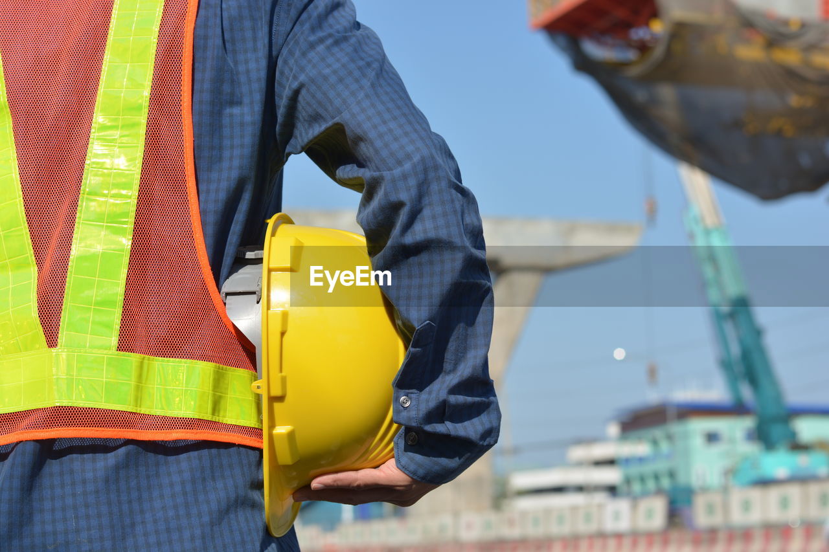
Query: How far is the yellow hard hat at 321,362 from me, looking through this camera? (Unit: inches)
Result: 55.2 in
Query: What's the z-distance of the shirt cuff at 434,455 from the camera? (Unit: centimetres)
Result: 141.7 cm
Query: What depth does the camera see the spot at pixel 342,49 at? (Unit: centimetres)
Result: 142.7 cm
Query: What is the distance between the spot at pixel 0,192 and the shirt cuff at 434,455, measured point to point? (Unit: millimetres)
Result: 458 mm
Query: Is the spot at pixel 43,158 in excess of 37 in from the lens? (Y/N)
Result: Y
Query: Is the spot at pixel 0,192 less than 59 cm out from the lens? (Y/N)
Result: N
